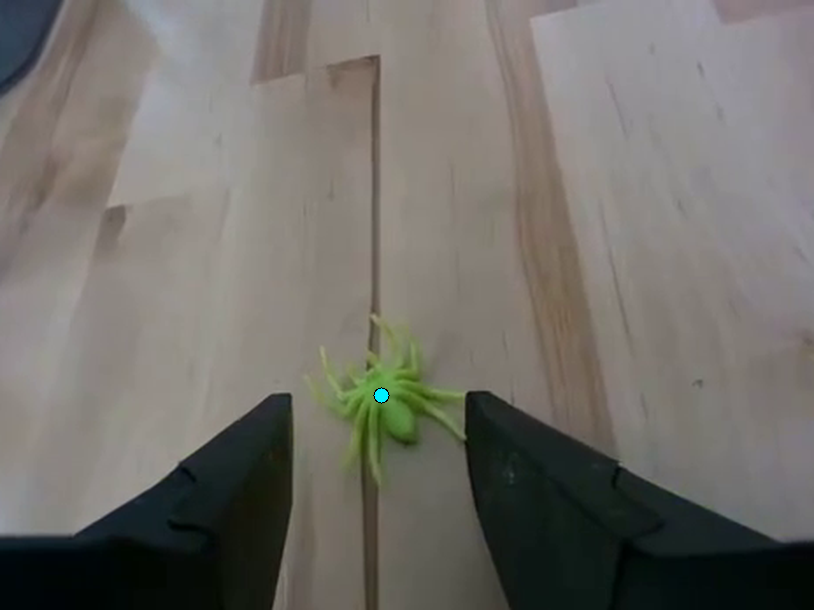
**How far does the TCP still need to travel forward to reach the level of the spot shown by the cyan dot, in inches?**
0.3 inches

